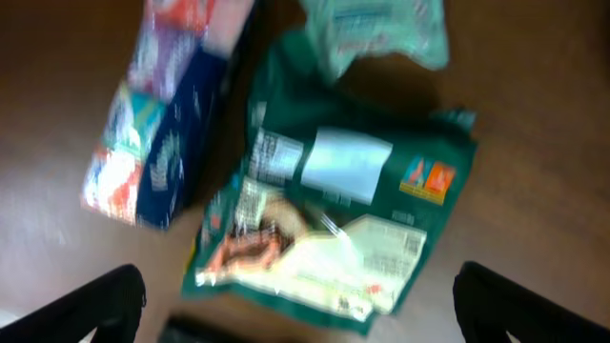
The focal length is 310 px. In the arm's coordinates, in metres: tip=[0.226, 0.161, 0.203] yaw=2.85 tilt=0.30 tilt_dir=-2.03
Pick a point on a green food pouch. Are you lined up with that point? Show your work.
Green food pouch: at (327, 214)
Going straight down, the gripper lands at: (295, 192)
Gap right in the picture ≈ 0.023 m
Gap up in the picture ≈ -0.018 m
Picture right, in the arm's axes = (cos(yaw), sin(yaw)) = (cos(2.85), sin(2.85)) = (-0.958, 0.287)
Picture up, in the arm's axes = (-sin(yaw), cos(yaw)) = (-0.287, -0.958)
Move = gap right * picture right + gap up * picture up = 0.023 * (-0.958, 0.287) + (-0.018) * (-0.287, -0.958) = (-0.017, 0.024) m
Target = tip + move = (0.226, 0.161) + (-0.017, 0.024) = (0.209, 0.185) m
Distance to move = sqrt((-0.017)^2 + 0.024^2) = 0.029 m
Lined up (within 0.02 m)? 0.029 >= 0.02, so no
